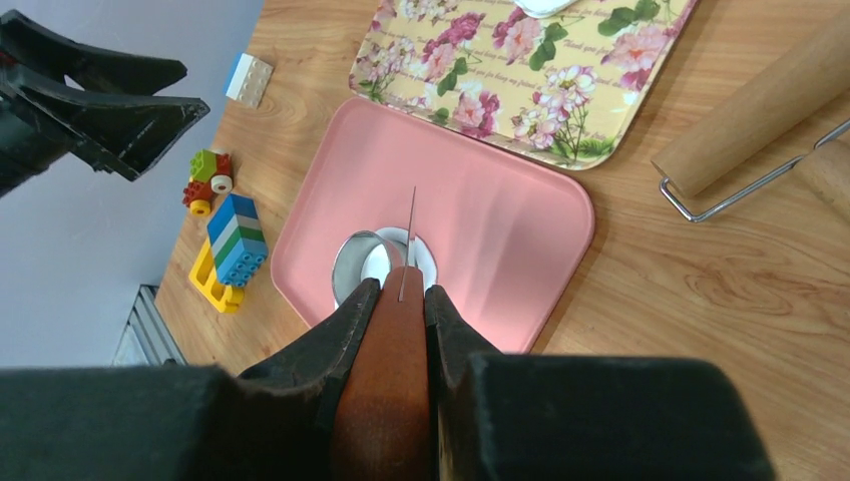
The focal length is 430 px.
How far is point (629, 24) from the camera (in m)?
0.279
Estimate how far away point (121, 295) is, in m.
0.742
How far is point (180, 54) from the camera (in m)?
0.667
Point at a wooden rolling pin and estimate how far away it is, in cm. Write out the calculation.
Position in the image: (804, 80)
Opposite edges: (749, 82), (785, 131)
Size in the image = √((785 − 749)² + (131 − 82)²) = 61 px
Real size ≈ 2.9 cm
Distance from the camera = focal length × real size ÷ size in the image = 430 × 2.9 ÷ 61 = 20.4 cm
